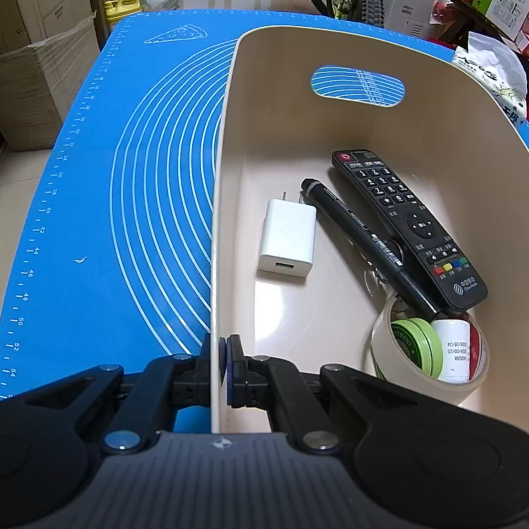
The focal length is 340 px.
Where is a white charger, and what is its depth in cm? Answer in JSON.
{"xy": [286, 236], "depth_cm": 22.2}
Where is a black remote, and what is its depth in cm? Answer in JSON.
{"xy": [407, 223], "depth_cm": 21.8}
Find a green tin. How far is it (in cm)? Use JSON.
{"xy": [414, 341], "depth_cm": 16.8}
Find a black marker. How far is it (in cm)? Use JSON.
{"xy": [362, 236], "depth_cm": 22.4}
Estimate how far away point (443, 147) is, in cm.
24.1
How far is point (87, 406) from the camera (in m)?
0.068
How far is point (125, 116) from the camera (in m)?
0.313
